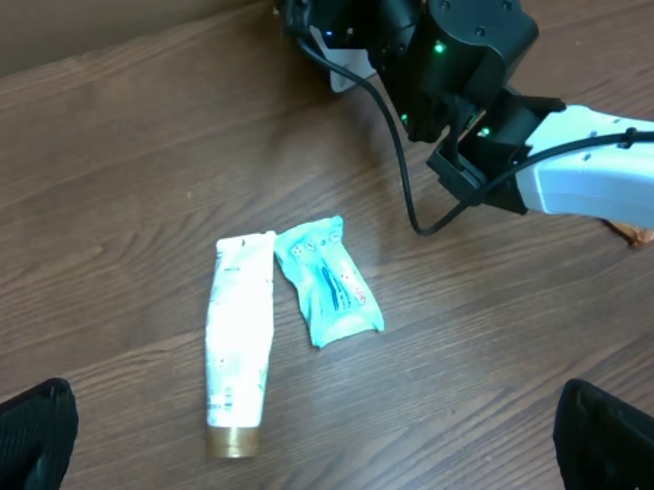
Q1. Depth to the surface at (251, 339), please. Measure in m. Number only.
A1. 0.439

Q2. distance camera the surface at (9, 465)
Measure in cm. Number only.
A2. 7.3

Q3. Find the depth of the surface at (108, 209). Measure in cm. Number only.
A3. 50.4

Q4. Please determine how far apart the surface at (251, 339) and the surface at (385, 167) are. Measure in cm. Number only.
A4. 24.6

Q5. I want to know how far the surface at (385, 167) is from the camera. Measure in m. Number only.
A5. 0.528

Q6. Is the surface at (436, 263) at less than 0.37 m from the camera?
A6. No.

